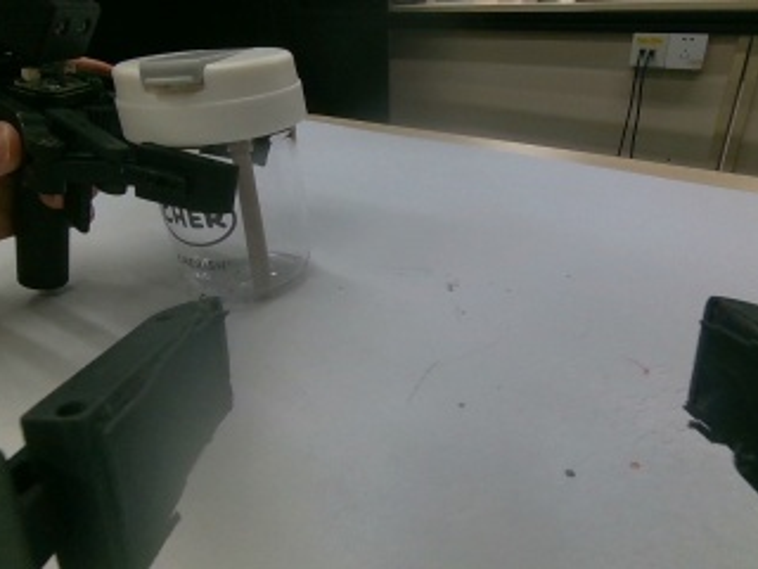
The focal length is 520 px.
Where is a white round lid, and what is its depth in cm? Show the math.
Pixel: (221, 96)
Opposite edges: (116, 107), (299, 87)
Size in the image = √((299 − 116)² + (107 − 87)²) = 184 px
Actual size ≈ 7.8 cm
Distance = focal length × actual size ÷ size in the image = 520 × 7.8 ÷ 184 = 22.0 cm
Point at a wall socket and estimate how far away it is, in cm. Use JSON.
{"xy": [678, 50], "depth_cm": 124.8}
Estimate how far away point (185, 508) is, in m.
0.16
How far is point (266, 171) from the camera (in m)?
0.24
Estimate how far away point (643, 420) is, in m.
0.19
